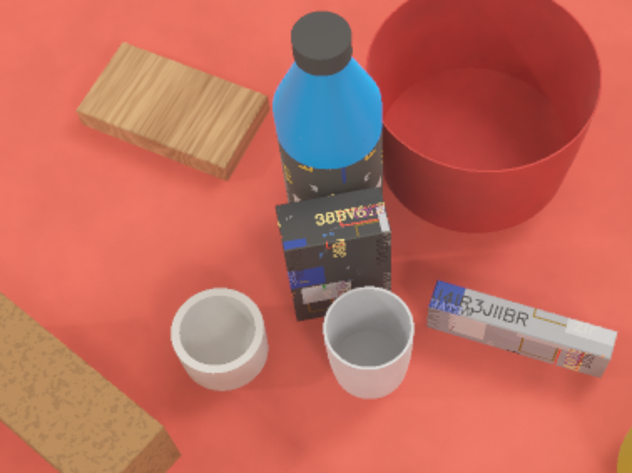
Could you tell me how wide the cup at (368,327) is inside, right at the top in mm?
48
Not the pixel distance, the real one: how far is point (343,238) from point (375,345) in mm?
97
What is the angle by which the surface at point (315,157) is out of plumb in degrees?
0
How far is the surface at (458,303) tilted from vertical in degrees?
89
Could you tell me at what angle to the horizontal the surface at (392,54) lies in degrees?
85
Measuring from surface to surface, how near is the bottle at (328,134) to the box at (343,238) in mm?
5
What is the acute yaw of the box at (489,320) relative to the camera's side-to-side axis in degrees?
20
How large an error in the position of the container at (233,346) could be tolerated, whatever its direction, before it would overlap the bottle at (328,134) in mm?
56
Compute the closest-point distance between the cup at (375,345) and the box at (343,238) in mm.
11
